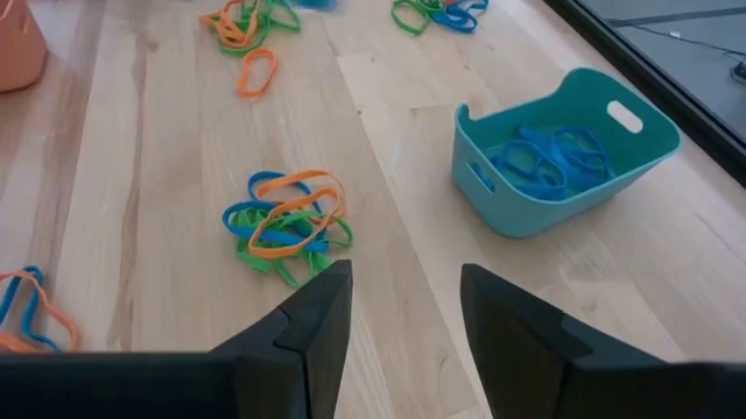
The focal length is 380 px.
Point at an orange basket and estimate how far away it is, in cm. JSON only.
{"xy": [21, 38], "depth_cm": 32.7}
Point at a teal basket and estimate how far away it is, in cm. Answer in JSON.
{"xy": [519, 214], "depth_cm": 24.7}
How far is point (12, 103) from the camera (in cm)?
33.3
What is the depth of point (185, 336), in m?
0.228
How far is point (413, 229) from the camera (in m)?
0.281
